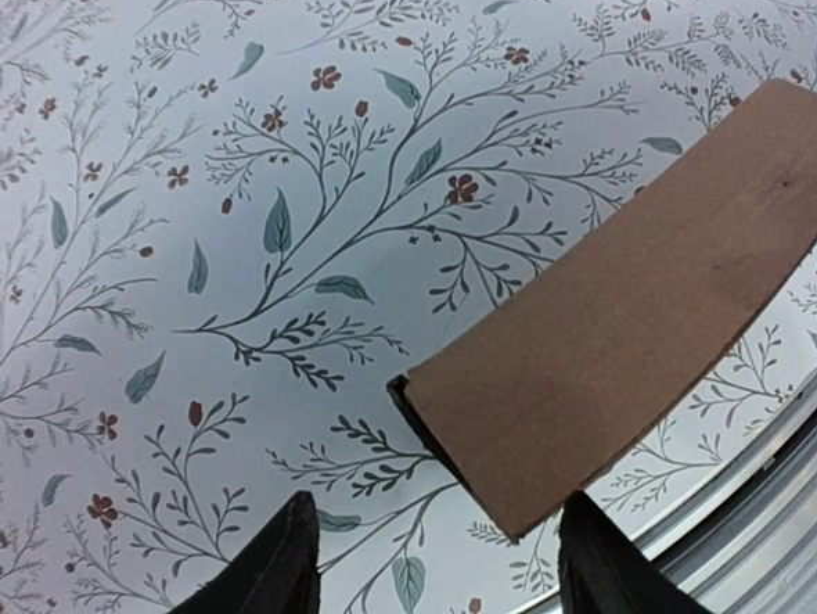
Query: Next target the cardboard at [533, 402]: what gripper-frame move gets the fingertips there, in mm? Just the number. Count right and down and forward as positive.
Result: [19, -23, 13]
